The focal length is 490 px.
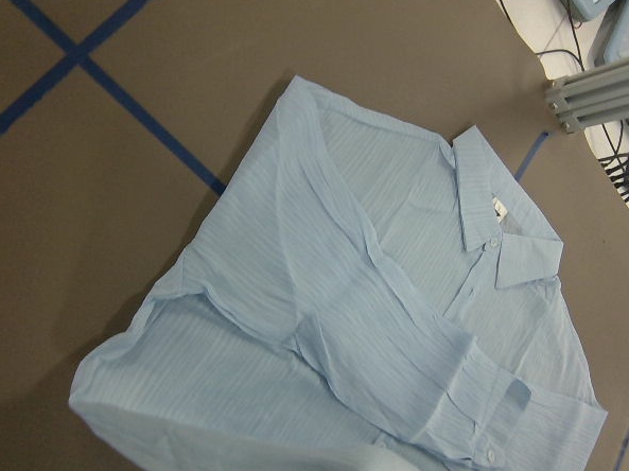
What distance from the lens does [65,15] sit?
0.356 metres

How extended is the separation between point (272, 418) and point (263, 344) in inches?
2.51

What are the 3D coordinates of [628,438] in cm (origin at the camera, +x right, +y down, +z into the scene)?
(45.0, 29.1, 68.9)

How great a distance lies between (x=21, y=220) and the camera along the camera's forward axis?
0.335 m

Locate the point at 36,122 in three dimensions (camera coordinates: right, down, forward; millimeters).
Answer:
(-190, -77, 343)

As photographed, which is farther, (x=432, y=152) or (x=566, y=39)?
(x=566, y=39)

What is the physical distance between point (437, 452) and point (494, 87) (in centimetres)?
41.5

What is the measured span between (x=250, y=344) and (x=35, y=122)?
228 mm

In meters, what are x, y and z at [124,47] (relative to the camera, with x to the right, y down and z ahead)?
(-0.142, -0.141, 0.374)

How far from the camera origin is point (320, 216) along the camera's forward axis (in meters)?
0.452

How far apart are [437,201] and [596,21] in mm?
612

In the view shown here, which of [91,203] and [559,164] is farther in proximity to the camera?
[559,164]

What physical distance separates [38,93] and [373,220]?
29.5cm

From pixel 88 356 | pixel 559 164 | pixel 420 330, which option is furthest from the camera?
pixel 559 164

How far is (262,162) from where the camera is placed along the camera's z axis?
0.425 meters

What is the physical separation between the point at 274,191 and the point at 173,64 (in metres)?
0.128

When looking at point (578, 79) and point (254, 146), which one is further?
point (578, 79)

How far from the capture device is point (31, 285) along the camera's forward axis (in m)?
0.336

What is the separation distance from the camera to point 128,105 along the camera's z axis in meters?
0.374

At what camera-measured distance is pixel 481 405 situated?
53.7 cm

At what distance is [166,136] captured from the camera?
387 mm

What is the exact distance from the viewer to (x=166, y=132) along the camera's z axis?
0.387 meters

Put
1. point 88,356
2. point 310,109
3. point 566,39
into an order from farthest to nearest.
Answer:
point 566,39, point 310,109, point 88,356
